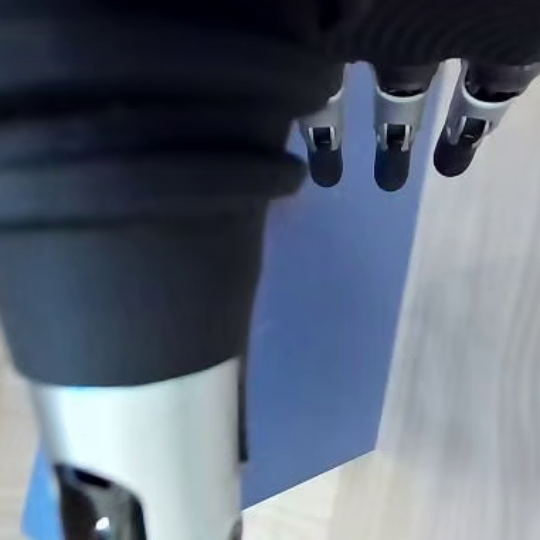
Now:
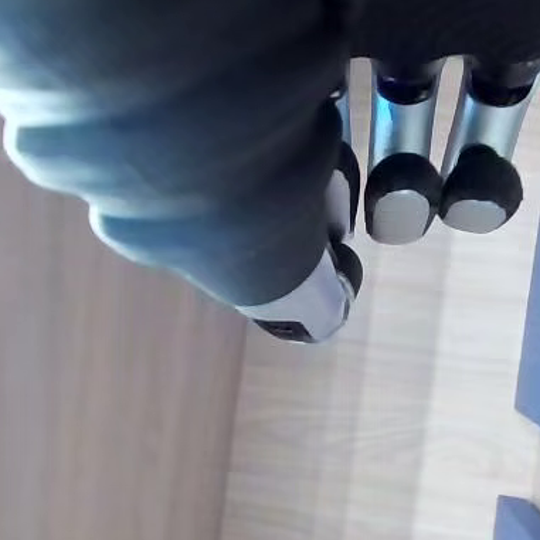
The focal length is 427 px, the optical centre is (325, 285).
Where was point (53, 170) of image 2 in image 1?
moved
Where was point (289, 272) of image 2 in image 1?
on the gripper
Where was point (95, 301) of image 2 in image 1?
out of view
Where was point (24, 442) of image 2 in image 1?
out of view
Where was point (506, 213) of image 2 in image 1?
moved
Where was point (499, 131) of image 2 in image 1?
moved
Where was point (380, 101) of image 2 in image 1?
moved
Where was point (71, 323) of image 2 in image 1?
out of view
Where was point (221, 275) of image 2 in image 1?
moved
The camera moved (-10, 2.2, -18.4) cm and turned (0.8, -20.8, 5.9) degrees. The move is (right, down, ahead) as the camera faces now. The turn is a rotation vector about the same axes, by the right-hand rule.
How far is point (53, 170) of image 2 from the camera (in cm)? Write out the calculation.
In image 1: it moved, so can't triangulate
Depth by eye: about 5.5 cm
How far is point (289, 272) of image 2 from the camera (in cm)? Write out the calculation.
In image 1: it moves with the camera, so can't triangulate
Depth by eye: about 8.4 cm
